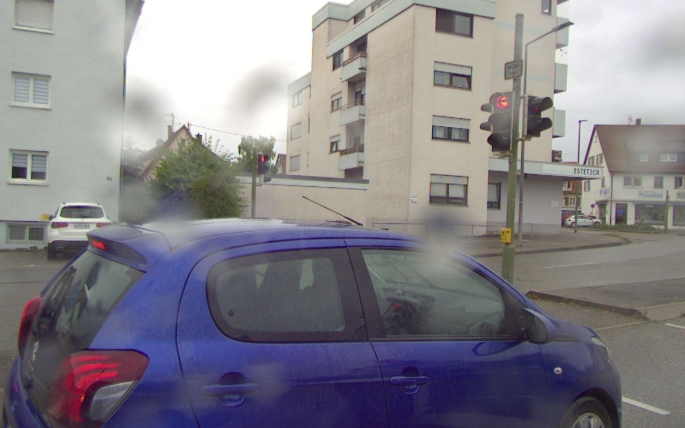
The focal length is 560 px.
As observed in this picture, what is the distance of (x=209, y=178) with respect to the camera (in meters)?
16.5

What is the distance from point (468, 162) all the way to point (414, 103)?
445cm

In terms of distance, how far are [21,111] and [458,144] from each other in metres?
21.7

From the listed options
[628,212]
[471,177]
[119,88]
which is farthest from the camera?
[628,212]

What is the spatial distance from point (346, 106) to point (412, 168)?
7.42 metres

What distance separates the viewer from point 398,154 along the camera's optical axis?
3061cm

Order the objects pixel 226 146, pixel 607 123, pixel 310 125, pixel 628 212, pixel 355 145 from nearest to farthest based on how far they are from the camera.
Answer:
pixel 226 146
pixel 355 145
pixel 310 125
pixel 628 212
pixel 607 123

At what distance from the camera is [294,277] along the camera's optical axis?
122 inches

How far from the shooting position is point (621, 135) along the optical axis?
75.7 meters

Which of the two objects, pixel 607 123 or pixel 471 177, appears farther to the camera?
pixel 607 123

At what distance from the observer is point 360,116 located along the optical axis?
35179 mm

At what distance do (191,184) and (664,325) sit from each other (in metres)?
12.4

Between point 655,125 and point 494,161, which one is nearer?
point 494,161

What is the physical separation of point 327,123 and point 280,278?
36245 millimetres

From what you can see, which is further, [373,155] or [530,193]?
[530,193]

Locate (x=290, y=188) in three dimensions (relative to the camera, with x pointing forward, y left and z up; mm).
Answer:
(19938, 1899, 889)

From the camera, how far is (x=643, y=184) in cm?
7243

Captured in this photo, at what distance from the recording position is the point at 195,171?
57.2ft

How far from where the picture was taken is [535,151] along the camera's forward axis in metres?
36.1

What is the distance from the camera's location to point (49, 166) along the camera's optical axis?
61.6 feet

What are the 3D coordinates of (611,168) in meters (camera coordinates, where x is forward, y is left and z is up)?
(72.72, -32.31, 5.33)

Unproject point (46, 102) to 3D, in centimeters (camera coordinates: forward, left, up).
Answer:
(1886, 1060, 385)

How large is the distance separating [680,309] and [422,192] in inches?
838
